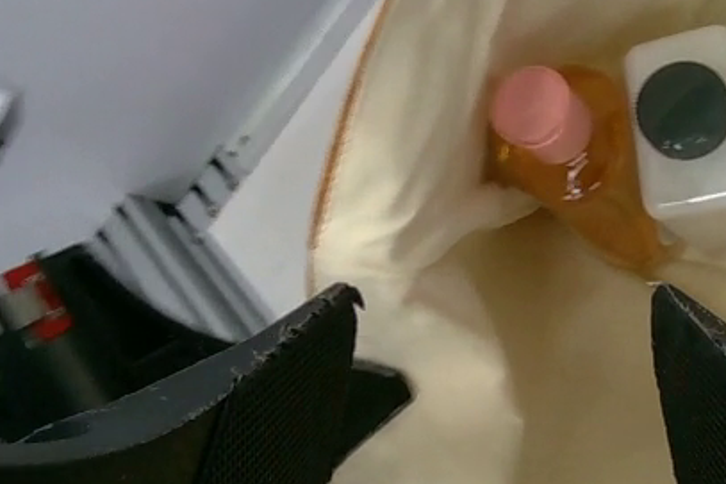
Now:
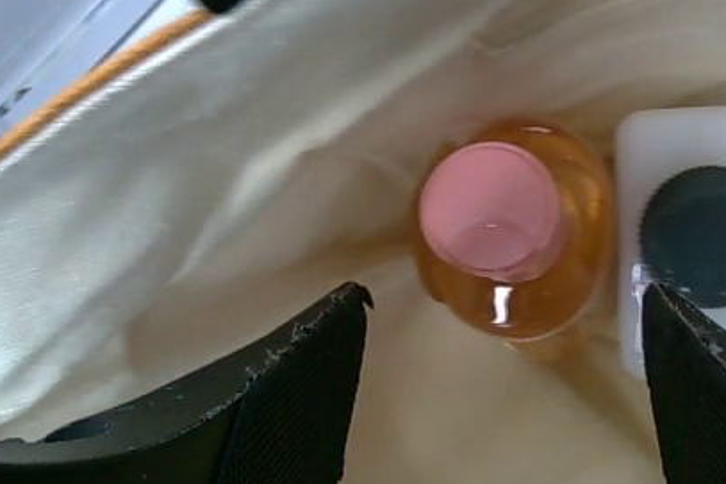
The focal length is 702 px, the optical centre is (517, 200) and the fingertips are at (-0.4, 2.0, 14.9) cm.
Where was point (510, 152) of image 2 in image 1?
[540, 70]
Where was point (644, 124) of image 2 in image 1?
[639, 51]
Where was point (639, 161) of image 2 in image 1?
[635, 75]
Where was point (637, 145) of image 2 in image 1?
[634, 65]
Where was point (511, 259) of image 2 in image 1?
[544, 132]
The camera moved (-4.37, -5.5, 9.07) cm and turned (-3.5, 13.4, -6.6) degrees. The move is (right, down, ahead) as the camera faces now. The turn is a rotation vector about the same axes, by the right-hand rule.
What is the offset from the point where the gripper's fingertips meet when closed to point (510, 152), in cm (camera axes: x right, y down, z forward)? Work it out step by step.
In image 1: (540, 70)
Lens distortion: small
With the camera's turn undone = (540, 70) rotated by (3.5, -13.4, 6.6) degrees = (391, 16)
Parallax in y = 16 - 152 = -136 px
Pixels from centre = 16 - 200 = -184 px
Depth = (focal length * move down - pixels from centre * move ahead) / parallax = (702 * (-5.5) - (-184) * 9.07) / (-136) = (-3861 - (-1668.88)) / (-136) = -2192.12 / (-136) = 16.1 cm
Right of the camera = (x - centre x) * depth / focal length = (510 - 517) * 16.1 / 702 = -0.2 cm
Down from the camera = (y - centre y) * depth / focal length = (152 - 200) * 16.1 / 702 = -1.1 cm
From the fingertips = (right, down, depth) - fingertips = (-0.2, -1.1, 16.1) - (-0.4, 2.0, 14.9) = (0.2, -3.1, 1.2) cm
Is that point where the fingertips would close? no
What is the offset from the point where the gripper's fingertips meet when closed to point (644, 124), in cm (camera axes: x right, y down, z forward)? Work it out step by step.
In image 1: (639, 51)
Lens distortion: small
With the camera's turn undone = (639, 51) rotated by (3.5, -13.4, 6.6) degrees = (493, 14)
Parallax in x = 493 - 644 = -151 px
Pixels from centre = 493 - 517 = -24 px
Depth = (focal length * move right - pixels from centre * move ahead) / parallax = (702 * (-4.37) - (-24) * 9.07) / (-151) = (-3067.74 - (-217.68)) / (-151) = -2850.06 / (-151) = 18.9 cm
Right of the camera = (x - centre x) * depth / focal length = (644 - 517) * 18.9 / 702 = 3.4 cm
Down from the camera = (y - centre y) * depth / focal length = (124 - 200) * 18.9 / 702 = -2.0 cm
From the fingertips = (right, down, depth) - fingertips = (3.4, -2.0, 18.9) - (-0.4, 2.0, 14.9) = (3.8, -4.0, 4.0) cm
Is that point where the fingertips would close? no
